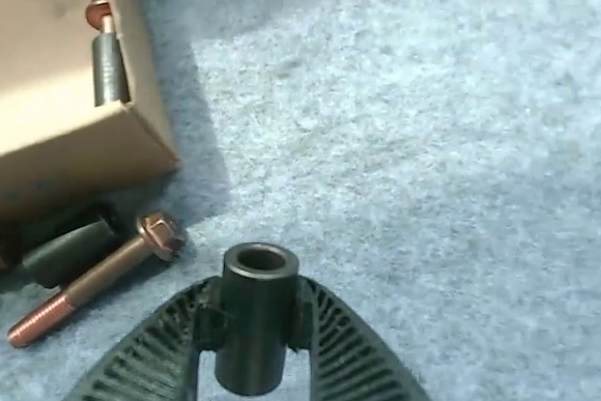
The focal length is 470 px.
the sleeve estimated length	37 millimeters
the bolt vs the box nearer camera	The box
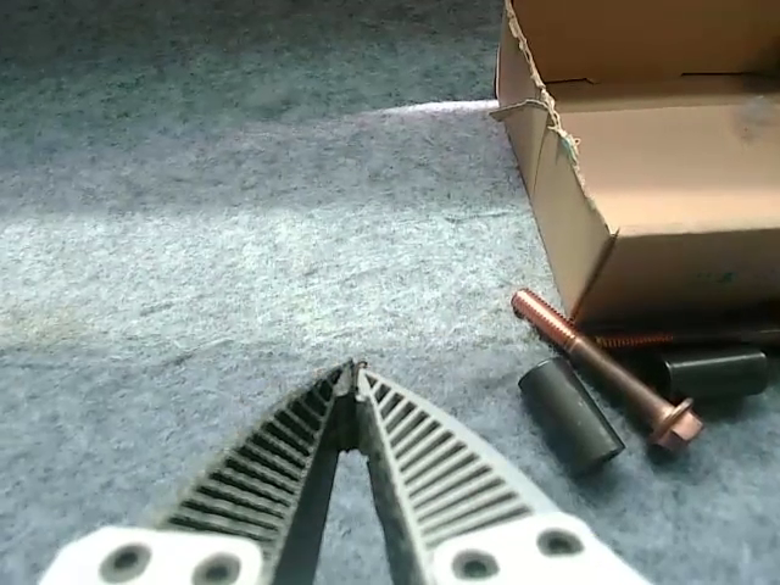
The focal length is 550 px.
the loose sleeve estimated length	34 millimeters
